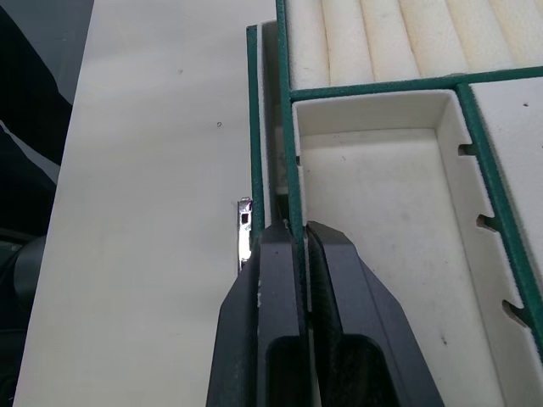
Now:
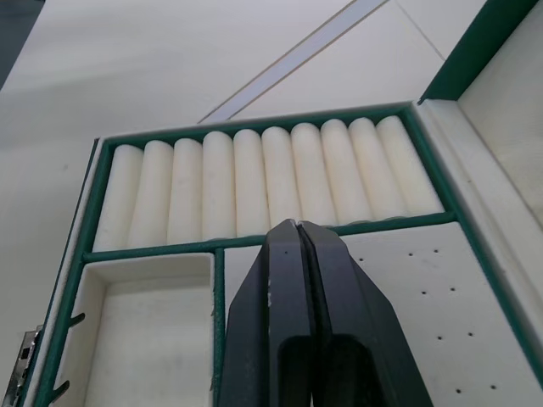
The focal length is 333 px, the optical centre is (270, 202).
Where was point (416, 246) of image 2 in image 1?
out of view
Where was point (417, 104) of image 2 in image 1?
out of view
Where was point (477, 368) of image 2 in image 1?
out of view
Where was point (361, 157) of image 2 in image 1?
out of view
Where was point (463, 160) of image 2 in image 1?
out of view
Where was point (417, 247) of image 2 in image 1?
out of view
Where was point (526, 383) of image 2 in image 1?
out of view
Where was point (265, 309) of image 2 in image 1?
on the gripper
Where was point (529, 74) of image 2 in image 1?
out of view
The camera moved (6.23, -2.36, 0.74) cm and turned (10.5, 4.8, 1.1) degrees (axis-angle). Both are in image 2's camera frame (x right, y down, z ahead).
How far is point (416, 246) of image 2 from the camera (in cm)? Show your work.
In image 1: out of view, so can't triangulate
Depth: about 12.1 cm
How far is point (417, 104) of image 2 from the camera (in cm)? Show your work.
In image 1: out of view, so can't triangulate
Depth: about 16.6 cm
